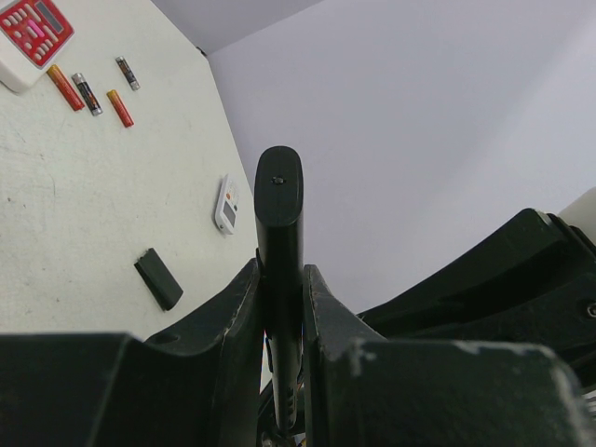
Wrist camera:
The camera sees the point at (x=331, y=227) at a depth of 84.3 cm.
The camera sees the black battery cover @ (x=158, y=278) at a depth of 38.5 cm.
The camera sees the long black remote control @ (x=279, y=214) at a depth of 9.9 cm.
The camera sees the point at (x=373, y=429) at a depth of 2.9 cm.
